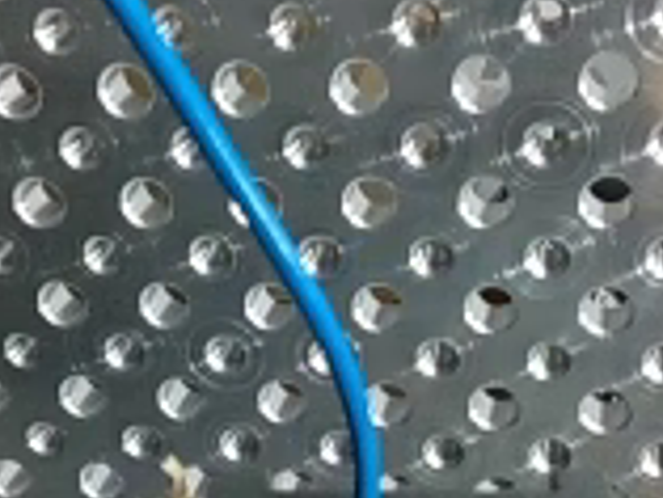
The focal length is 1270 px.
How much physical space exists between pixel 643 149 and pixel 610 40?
0.061ft

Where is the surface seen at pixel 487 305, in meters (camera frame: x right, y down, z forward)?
(0.027, 0.010, 0.222)

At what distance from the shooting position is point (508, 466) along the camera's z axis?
0.233 m

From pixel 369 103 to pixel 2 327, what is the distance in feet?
0.281

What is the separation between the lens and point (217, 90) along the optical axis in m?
0.215

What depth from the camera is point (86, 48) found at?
8.55 inches

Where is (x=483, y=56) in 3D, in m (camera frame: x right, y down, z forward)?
(0.024, -0.030, 0.203)

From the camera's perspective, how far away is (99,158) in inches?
8.86

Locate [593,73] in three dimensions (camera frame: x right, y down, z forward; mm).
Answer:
(41, -27, 200)

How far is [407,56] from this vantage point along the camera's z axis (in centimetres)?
20.6

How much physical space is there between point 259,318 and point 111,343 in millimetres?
30

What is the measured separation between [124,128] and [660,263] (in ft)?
0.307

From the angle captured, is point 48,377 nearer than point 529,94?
No

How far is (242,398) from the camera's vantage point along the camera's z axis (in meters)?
0.239

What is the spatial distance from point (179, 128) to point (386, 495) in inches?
4.23

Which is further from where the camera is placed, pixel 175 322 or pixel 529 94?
pixel 175 322

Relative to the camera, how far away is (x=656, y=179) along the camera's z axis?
205 millimetres

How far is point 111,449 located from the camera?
0.822 feet

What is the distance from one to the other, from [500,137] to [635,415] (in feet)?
0.186

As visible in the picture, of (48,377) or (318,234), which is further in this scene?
(48,377)

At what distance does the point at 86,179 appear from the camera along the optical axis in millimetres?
227
